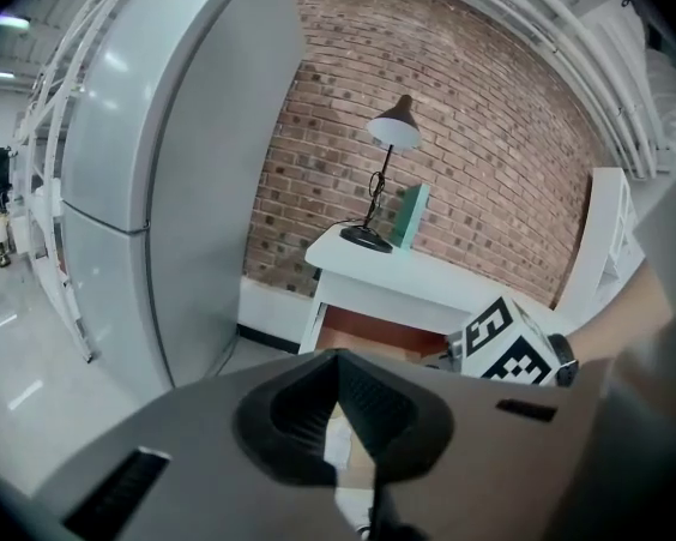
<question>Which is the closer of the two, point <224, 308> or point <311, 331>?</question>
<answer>point <311, 331></answer>
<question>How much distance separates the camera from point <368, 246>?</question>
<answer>40.5 cm</answer>
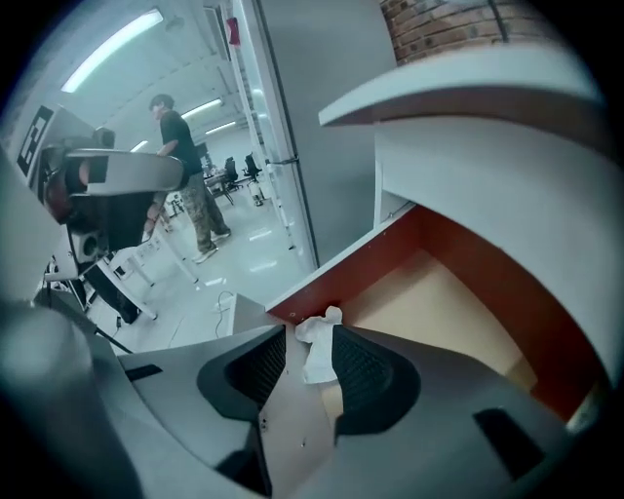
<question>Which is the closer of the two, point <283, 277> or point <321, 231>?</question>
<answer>point <321, 231></answer>
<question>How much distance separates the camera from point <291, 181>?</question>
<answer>46.9 cm</answer>
